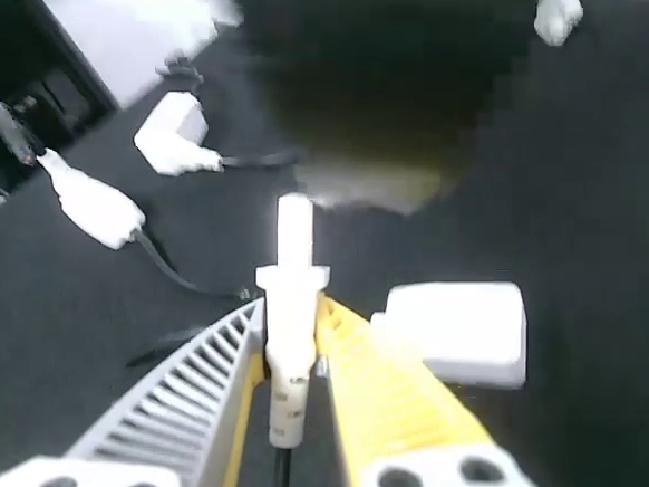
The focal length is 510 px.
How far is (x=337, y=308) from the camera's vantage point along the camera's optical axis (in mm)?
124

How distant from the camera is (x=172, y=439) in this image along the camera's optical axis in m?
0.083

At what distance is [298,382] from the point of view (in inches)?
4.42

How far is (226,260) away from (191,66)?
0.215 m

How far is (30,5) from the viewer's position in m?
1.166

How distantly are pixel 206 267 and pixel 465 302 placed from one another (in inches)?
5.64

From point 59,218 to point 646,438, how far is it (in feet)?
1.139

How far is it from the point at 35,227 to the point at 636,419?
1.177 ft

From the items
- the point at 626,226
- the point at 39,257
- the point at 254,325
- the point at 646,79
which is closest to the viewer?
the point at 254,325

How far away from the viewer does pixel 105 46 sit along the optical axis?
4.297 feet

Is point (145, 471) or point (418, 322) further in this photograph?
point (418, 322)

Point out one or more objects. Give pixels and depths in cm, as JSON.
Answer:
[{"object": "socket", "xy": [457, 331], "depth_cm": 18.8}, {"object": "white two-prong plug", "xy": [291, 293], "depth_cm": 11.7}]

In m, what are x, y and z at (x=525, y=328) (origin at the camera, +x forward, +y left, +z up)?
(0.195, -0.075, -0.032)

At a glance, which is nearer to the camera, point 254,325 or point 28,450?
point 254,325

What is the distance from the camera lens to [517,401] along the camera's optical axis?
0.618 ft

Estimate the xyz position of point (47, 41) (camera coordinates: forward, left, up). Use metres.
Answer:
(1.231, 0.692, 0.503)

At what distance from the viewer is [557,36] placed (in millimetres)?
283

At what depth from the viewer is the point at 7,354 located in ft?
0.922
